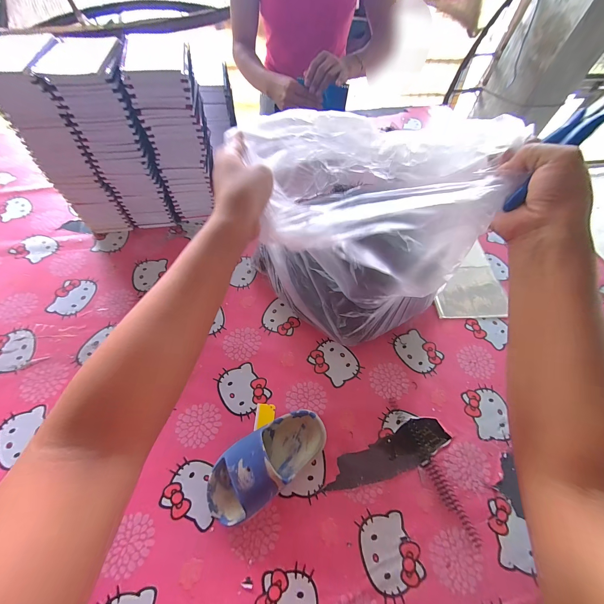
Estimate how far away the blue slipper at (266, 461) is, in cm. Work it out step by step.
Edges: (210, 512), (318, 416)
True size across the line of sight ≈ 19.9 cm
Size in pixels = √((318 - 210)² + (512 - 416)²) = 144 px
Focal length ≈ 260 px
Distance from the camera = focal length · true size / size in pixels = 260 · 19.9 / 144 = 35.9 cm
